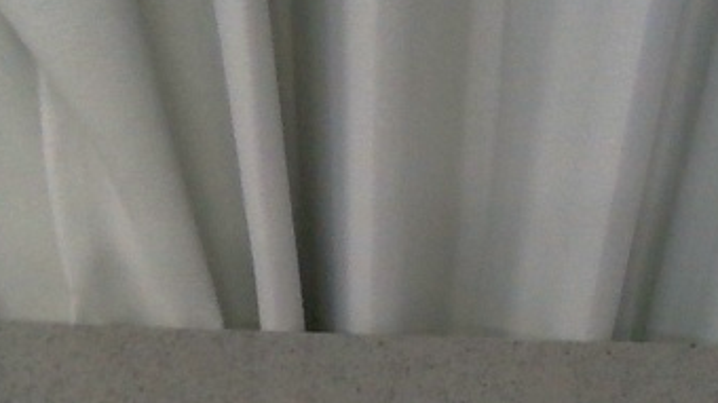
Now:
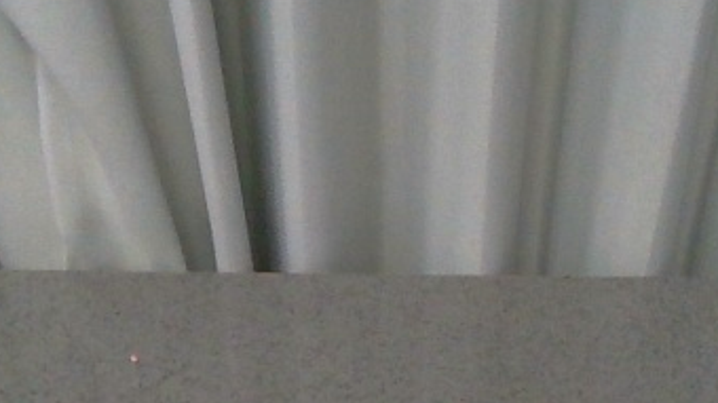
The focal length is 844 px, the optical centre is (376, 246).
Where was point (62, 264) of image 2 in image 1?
[70, 318]
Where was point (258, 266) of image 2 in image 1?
[312, 326]
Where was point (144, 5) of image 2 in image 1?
[180, 2]
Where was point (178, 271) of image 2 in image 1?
[213, 329]
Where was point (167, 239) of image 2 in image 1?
[200, 290]
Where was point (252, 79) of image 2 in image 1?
[313, 97]
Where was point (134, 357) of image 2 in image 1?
out of view
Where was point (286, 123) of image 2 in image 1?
[356, 155]
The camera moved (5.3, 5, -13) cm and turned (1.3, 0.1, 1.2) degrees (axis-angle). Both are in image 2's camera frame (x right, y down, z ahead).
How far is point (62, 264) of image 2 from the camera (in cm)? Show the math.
In image 1: (70, 318)
Lens distortion: small
Corrected for the turn = (70, 318) rotated by (-1.3, -0.1, -1.2) degrees = (69, 344)
Disparity in y = 344 - 264 = 80 px
Pixels from centre = 344 - 246 = 98 px
Depth = (focal length * move down - pixels from centre * move ahead) / disparity = (844 * 5 - 98 * (-13)) / 80 = (4220 - (-1274)) / 80 = 5494 / 80 = 68.7 cm
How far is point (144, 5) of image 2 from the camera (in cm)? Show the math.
In image 1: (180, 2)
Lens distortion: small
Corrected for the turn = (180, 2) rotated by (-1.3, -0.1, -1.2) degrees = (175, 27)
Disparity in x = 175 - 144 = 31 px
Pixels from centre = 175 - 376 = -201 px
Depth = (focal length * move right - pixels from centre * move ahead) / disparity = (844 * 5.3 - (-201) * (-13)) / 31 = (4473.2 - 2613) / 31 = 1860.2 / 31 = 60.0 cm
